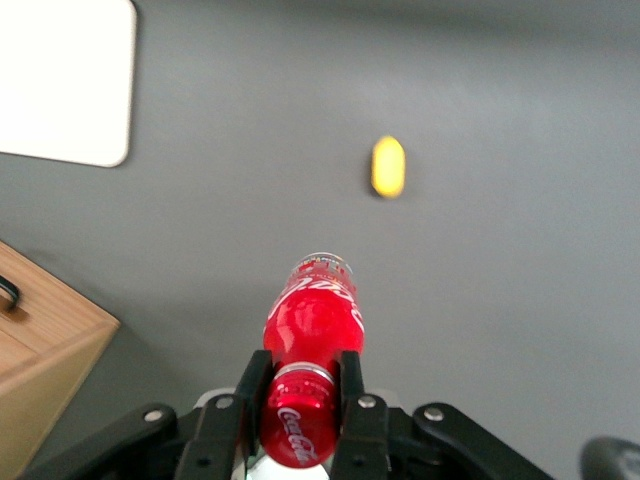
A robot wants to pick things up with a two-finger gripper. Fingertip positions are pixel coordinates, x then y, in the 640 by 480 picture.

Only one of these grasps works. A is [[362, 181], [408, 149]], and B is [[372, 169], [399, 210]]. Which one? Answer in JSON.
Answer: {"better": "A", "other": "finger_hits_object"}

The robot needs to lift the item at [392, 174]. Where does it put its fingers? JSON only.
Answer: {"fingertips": [[366, 167], [407, 167]]}

